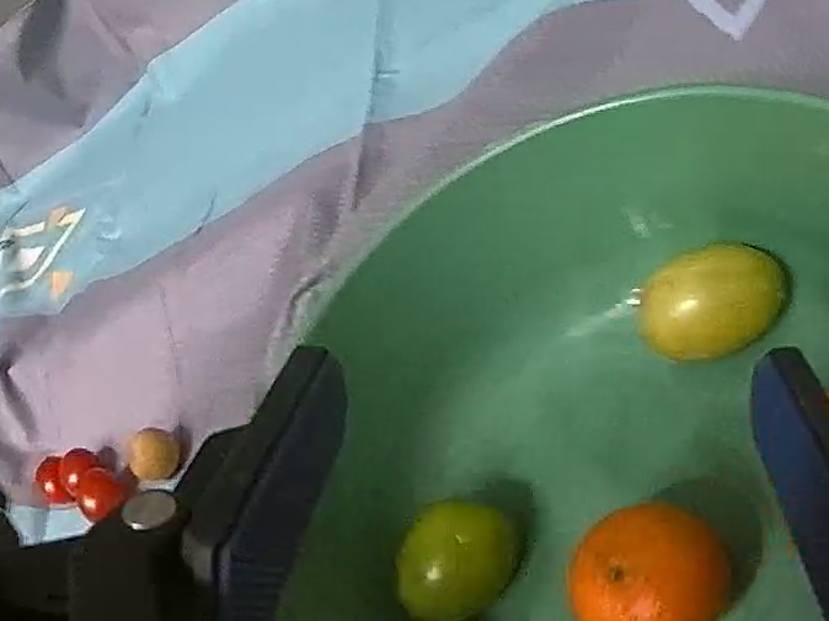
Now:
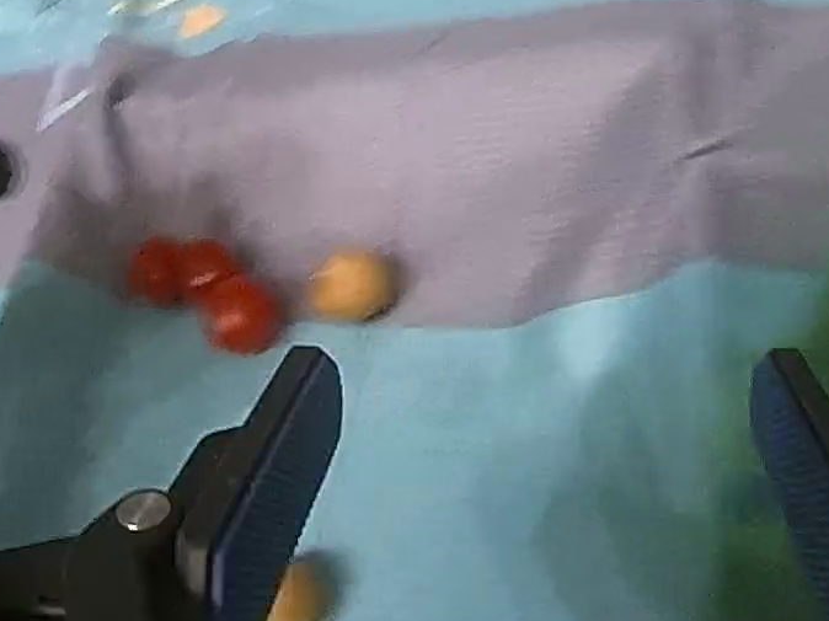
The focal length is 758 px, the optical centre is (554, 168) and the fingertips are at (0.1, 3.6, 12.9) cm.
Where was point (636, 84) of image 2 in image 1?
[284, 246]
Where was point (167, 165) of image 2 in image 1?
[46, 406]
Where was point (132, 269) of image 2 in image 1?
[39, 487]
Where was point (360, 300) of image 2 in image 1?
[157, 464]
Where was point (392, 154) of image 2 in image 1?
[163, 352]
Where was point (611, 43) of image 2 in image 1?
[273, 213]
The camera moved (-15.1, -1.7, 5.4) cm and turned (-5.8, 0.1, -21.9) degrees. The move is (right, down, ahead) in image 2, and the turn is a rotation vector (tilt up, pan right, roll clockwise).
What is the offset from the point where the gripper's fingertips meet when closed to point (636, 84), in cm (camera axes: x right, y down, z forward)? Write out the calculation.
In image 1: (284, 246)
Lens distortion: small
Without the rotation = (284, 246) rotated by (5.8, -0.1, 21.9) degrees = (287, 64)
Parallax in x = 287 − 636 = -349 px
Pixels from centre = 287 − 554 = -267 px
Depth = (focal length × move right − pixels from centre × move ahead) ÷ parallax = (758 × (-15.1) − (-267) × 5.4) ÷ (-349) = (-11445.8 − (-1441.8)) ÷ (-349) = -10004 ÷ (-349) = 28.7 cm
Right of the camera = (x − centre x) × depth ÷ focal length = (636 − 554) × 28.7 ÷ 758 = 3.1 cm
Down from the camera = (y − centre y) × depth ÷ focal length = (84 − 168) × 28.7 ÷ 758 = -3.2 cm
Offset = (right, down, depth) − fingertips = (3.1, -3.2, 28.7) − (0.1, 3.6, 12.9) = (3.0, -6.8, 15.8) cm
Would closing now pinch that exact spot? no
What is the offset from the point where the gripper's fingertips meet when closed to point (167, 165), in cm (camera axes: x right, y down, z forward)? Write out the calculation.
In image 1: (46, 406)
Lens distortion: too large to triangulate
Depth by eye ≈ 31.3 cm
Right of the camera ≈ -17.6 cm
Down from the camera ≈ -0.2 cm
Offset = (right, down, depth) − fingertips = (-17.6, -0.2, 31.3) − (0.1, 3.6, 12.9) = (-17.7, -3.8, 18.4) cm
Would closing now pinch that exact spot? no
